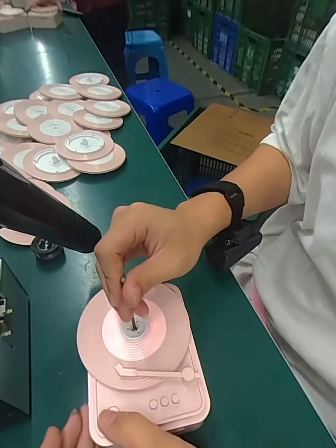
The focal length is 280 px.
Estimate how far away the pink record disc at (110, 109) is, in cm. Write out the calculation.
Opposite edges: (84, 108), (131, 109)
True size ≈ 10.6 cm
Size in pixels = √((131 − 84)² + (109 − 108)²) = 47 px
Distance from the camera = focal length × true size ÷ size in pixels = 280 × 10.6 ÷ 47 = 63.1 cm
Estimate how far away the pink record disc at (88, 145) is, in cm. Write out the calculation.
Opposite edges: (57, 152), (112, 139)
True size ≈ 10.5 cm
Size in pixels = √((112 − 57)² + (152 − 139)²) = 57 px
Distance from the camera = focal length × true size ÷ size in pixels = 280 × 10.5 ÷ 57 = 51.6 cm
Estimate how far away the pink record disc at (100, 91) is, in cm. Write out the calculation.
Opposite edges: (78, 92), (121, 92)
True size ≈ 10.6 cm
Size in pixels = 121 − 78 = 43 px
Distance from the camera = focal length × true size ÷ size in pixels = 280 × 10.6 ÷ 43 = 69.0 cm
